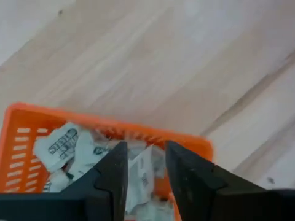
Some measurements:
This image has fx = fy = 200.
tool tip to the orange tray at 20,120: 10.3 cm
